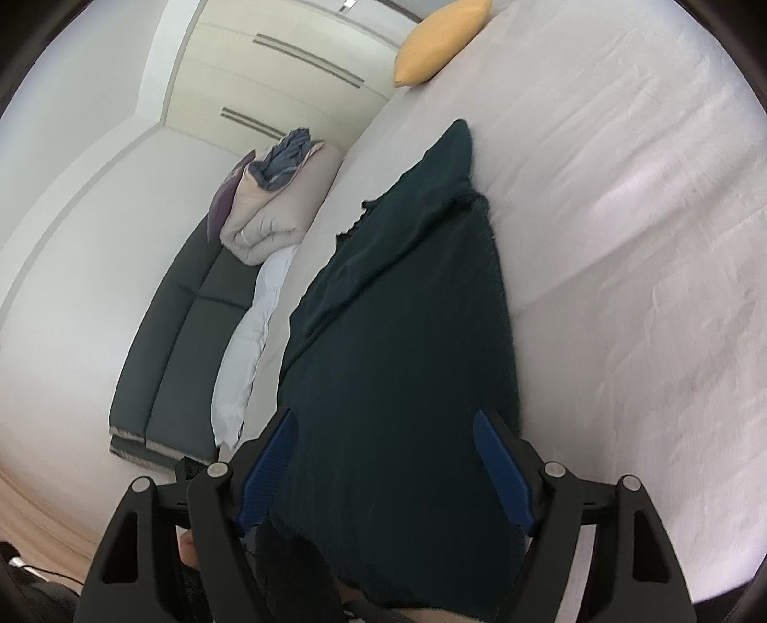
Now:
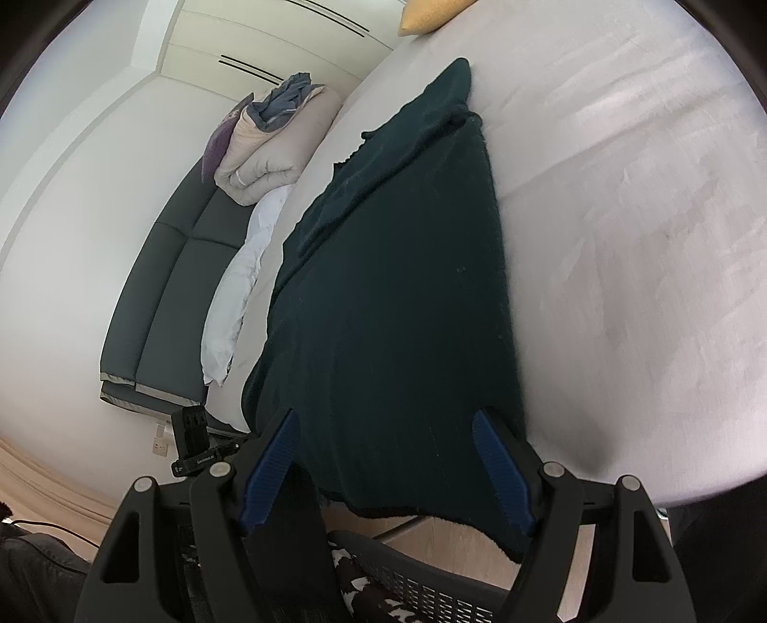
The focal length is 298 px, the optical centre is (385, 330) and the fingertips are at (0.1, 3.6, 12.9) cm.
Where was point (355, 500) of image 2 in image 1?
[371, 590]
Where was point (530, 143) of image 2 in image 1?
[544, 241]
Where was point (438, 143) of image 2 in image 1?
[441, 229]
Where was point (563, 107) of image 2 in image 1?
[578, 190]
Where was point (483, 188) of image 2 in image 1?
[494, 303]
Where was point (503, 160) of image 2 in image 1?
[514, 264]
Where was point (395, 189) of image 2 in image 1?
[399, 283]
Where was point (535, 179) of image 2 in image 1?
[551, 295]
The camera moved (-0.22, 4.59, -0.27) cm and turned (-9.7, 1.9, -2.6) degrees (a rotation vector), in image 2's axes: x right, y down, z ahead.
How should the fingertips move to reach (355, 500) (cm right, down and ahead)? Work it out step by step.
In image 1: (371, 590)
Lens distortion: too large to triangulate
Estimated depth ~ 19.8 cm
Right of the camera ~ -2.2 cm
Down from the camera ~ 12.8 cm
Offset = (right, down, depth) - fingertips = (-2.2, 12.8, 19.8) - (0.1, 3.6, 12.9) = (-2.3, 9.2, 6.9) cm
Would closing now pinch that exact spot? no
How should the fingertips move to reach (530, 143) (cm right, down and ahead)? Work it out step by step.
In image 1: (544, 241)
Lens distortion: too large to triangulate
Estimated depth ~ 14.1 cm
Right of the camera ~ 9.0 cm
Down from the camera ~ -11.6 cm
Offset = (right, down, depth) - fingertips = (9.0, -11.6, 14.1) - (0.1, 3.6, 12.9) = (8.9, -15.2, 1.2) cm
Would closing now pinch that exact spot? no
